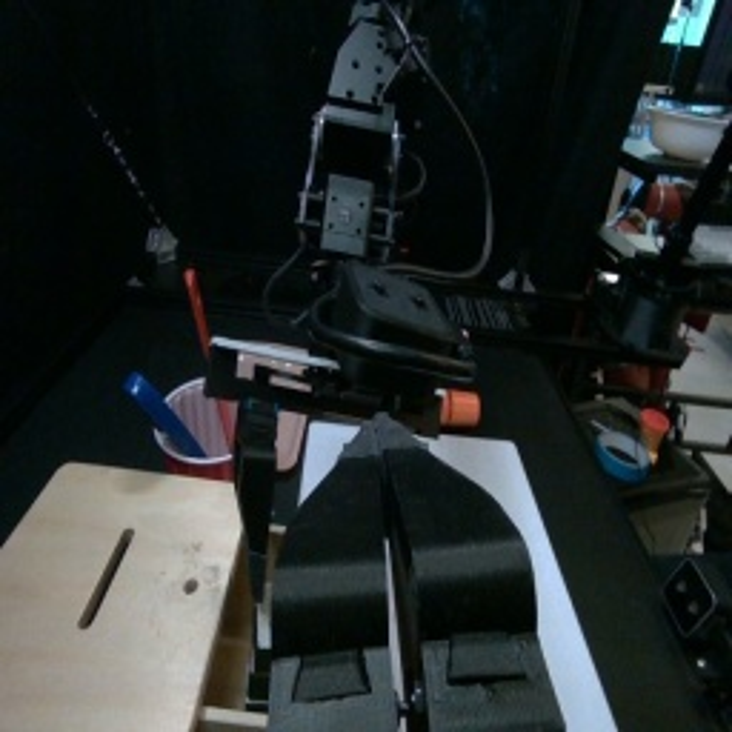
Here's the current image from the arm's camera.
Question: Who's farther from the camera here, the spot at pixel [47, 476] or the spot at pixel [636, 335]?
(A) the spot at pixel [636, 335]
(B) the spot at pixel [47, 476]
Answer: A

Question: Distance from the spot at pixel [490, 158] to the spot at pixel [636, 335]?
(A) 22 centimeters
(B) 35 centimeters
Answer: B

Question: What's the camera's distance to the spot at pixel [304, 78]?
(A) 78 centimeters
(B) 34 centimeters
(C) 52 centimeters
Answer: A

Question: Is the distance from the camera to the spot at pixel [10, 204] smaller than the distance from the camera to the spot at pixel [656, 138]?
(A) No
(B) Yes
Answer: B

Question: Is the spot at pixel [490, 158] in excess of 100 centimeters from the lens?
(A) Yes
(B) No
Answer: B

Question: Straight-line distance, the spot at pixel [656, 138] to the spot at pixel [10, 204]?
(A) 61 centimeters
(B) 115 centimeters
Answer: B

